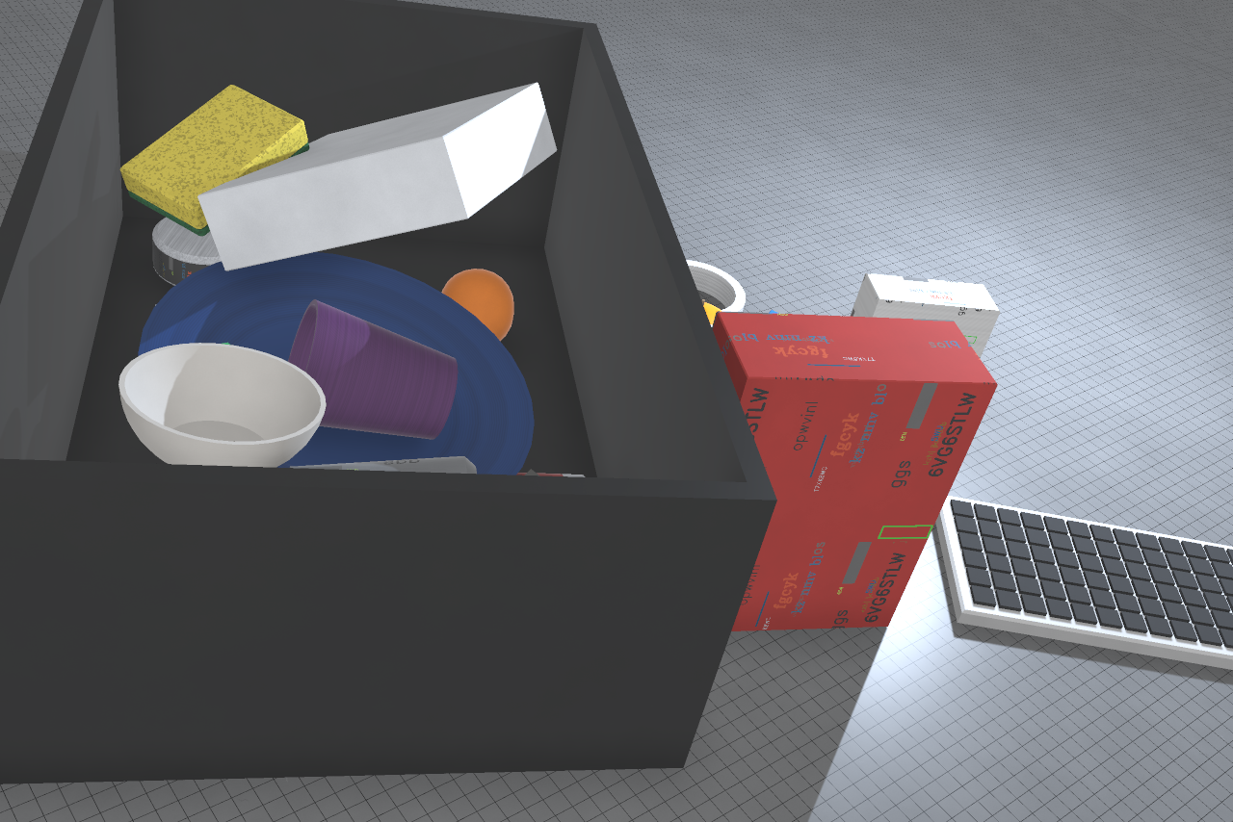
**Distance of the box at <381, 179> from the lens in cm? Digits only.**
85.5

**Would a ruler show the cup at <374, 374> as wider than 3cm? True or false?**
true

**How far is the cup at <374, 374> from where the picture was taken in cm? Digits only.**
83.2

**The sponge at <212, 154> — depth in cm? Digits only.**
94.1

